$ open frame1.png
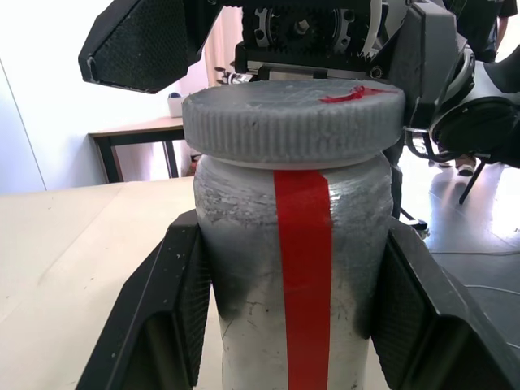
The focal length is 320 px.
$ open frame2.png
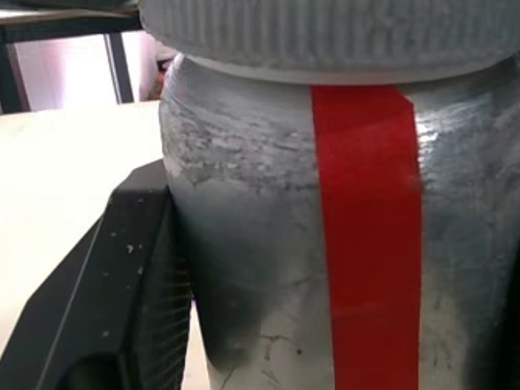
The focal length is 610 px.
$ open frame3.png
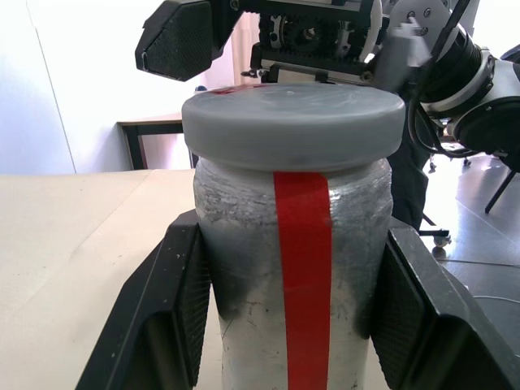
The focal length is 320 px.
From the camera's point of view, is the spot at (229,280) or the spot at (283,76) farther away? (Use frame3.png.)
The spot at (283,76) is the more distant one.
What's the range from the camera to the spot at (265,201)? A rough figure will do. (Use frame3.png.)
It's about 6 centimetres away.
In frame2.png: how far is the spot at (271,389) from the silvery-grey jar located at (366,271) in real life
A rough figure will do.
approx 2 centimetres
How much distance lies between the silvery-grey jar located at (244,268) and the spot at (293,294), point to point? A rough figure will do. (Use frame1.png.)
It comes to 1 centimetre.
